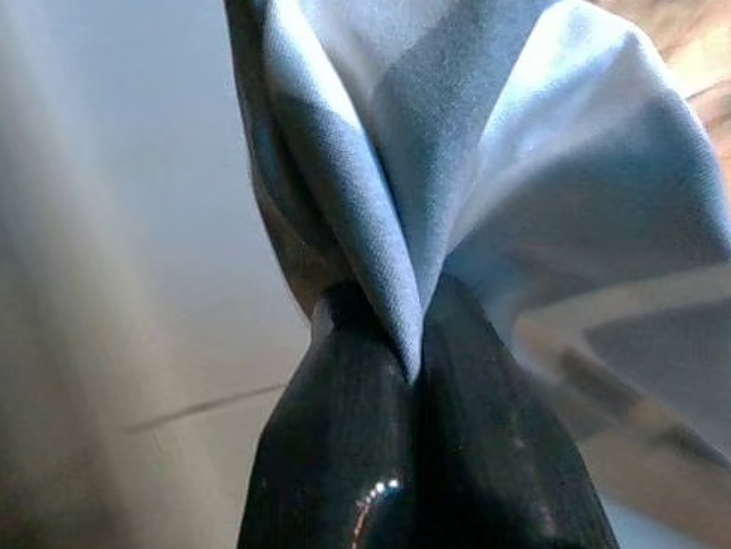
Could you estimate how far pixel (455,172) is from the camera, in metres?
0.072 m
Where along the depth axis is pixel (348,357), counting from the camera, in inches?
2.6 in
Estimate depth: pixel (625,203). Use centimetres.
9.6 cm
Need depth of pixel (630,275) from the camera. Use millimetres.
101 mm
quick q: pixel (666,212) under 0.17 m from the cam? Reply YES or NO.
YES
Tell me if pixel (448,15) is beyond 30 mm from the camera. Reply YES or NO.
YES
